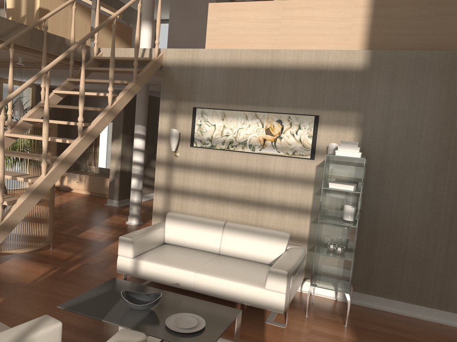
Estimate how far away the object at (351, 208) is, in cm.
386.2
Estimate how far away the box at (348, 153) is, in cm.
380.0
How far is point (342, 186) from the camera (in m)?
3.808
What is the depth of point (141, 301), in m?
3.041
